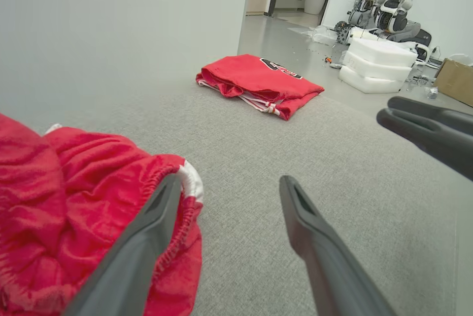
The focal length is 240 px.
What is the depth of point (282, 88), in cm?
39.0
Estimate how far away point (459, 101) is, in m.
1.802
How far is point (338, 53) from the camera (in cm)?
237.2
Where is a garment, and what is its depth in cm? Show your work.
Pixel: (249, 78)
Edges: (211, 63), (306, 102)
Apparent size = √((306 - 211)² + (102 - 63)²) = 103 px
Physical size ≈ 17.8 cm
Distance from the camera = focal length · physical size / apparent size = 240 · 17.8 / 103 = 41.5 cm
